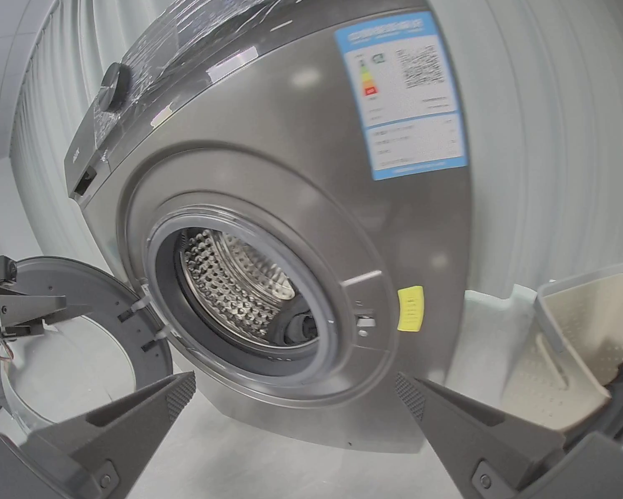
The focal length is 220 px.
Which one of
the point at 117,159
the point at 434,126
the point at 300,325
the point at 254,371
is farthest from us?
the point at 300,325

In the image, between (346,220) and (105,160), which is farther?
(105,160)

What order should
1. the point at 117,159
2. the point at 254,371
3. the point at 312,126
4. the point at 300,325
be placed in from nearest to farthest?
the point at 312,126, the point at 117,159, the point at 254,371, the point at 300,325

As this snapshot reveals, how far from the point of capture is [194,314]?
391 mm

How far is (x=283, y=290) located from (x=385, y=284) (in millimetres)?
466

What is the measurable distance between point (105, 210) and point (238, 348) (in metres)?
0.364

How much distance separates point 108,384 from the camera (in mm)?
265

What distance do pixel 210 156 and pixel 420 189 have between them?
0.180 metres

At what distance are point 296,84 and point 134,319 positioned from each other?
435 millimetres

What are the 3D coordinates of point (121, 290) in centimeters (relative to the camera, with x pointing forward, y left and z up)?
(30.2, 34.3, -7.0)

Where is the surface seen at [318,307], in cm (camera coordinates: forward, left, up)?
(22.7, -0.8, -6.2)

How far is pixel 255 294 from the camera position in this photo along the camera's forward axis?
0.574 metres

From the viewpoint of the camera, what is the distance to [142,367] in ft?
1.036

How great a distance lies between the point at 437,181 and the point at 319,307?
0.530 feet

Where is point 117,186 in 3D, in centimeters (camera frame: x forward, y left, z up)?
(22.8, 26.7, 9.3)

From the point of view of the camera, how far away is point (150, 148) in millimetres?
187

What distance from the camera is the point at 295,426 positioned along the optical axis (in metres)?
0.409

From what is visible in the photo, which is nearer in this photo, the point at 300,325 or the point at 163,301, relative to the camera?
the point at 163,301

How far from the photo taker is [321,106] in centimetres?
13.9

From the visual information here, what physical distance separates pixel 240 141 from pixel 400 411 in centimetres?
41.3

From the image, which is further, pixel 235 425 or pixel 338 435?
pixel 235 425

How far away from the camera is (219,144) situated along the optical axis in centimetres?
17.2

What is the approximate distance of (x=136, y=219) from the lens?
0.852 ft
